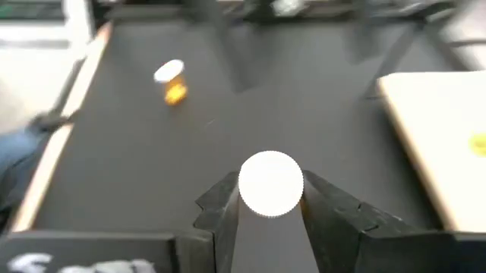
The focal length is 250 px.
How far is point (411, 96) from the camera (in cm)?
36.5
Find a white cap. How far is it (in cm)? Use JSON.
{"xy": [270, 178], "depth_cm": 9.9}
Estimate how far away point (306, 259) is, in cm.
28.7
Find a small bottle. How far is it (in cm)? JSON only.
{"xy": [168, 76], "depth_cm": 36.3}
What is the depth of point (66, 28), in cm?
50.5
